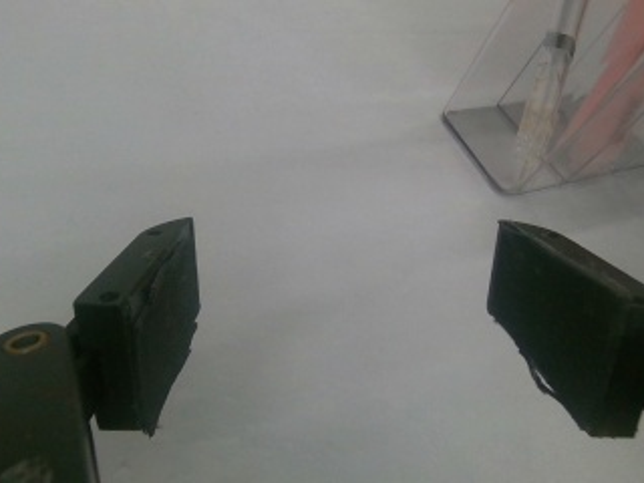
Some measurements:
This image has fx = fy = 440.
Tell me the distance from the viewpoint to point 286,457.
~12.2 cm.
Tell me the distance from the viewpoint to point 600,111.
~16.9 cm.
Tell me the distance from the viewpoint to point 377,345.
~14.9 cm.
